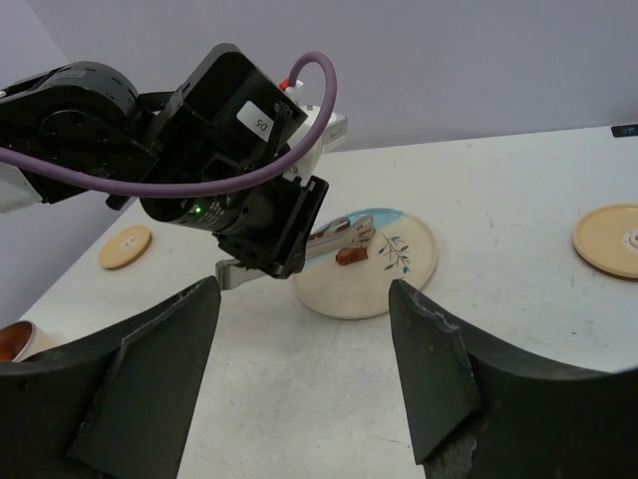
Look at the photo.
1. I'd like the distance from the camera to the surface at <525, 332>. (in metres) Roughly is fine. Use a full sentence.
Measured from the camera, the surface at <525, 332> is 0.41 metres away.
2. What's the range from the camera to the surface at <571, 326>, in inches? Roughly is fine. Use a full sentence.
Relative to the camera, the surface at <571, 326> sits at a depth of 16 inches.
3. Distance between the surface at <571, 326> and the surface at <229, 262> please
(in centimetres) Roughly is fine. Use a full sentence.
The distance from the surface at <571, 326> to the surface at <229, 262> is 35 centimetres.
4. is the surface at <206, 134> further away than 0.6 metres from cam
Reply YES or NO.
NO
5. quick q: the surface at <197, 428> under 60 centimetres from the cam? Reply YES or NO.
YES
